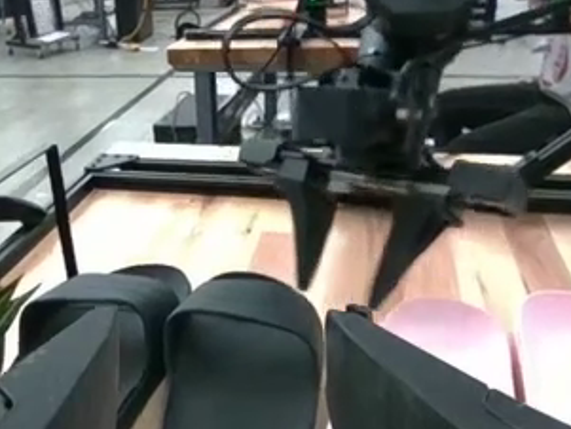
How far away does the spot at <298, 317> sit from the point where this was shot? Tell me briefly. 0.38m, roughly.
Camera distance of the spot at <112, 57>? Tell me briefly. 5.55m from the camera.
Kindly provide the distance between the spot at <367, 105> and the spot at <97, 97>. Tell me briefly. Approximately 4.55m.
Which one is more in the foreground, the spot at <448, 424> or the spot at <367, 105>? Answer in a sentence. The spot at <448, 424> is in front.
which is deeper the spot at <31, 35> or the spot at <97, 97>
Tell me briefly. The spot at <31, 35>.
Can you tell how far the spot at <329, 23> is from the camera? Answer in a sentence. Its depth is about 1.87m.
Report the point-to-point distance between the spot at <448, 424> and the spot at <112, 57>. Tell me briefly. Straight line: 5.91m.
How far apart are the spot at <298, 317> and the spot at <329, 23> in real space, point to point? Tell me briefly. About 1.62m apart.
